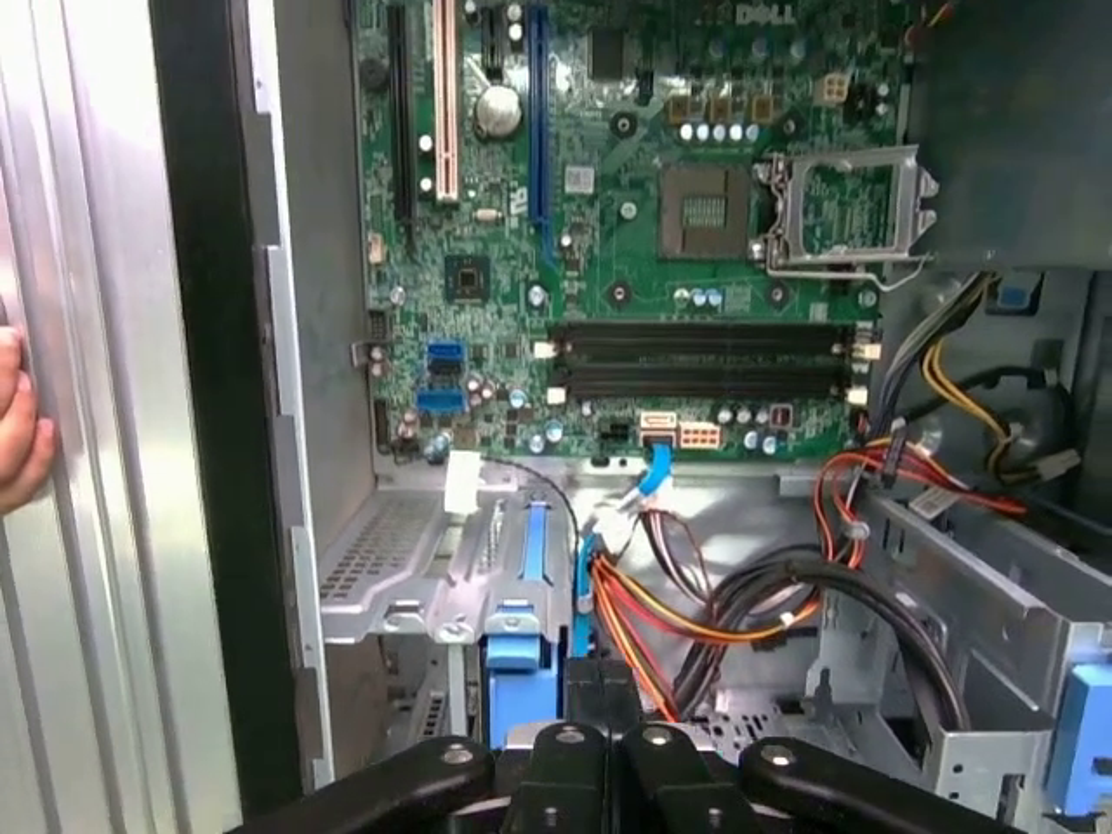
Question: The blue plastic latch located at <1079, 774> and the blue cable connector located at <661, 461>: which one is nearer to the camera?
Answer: The blue plastic latch.

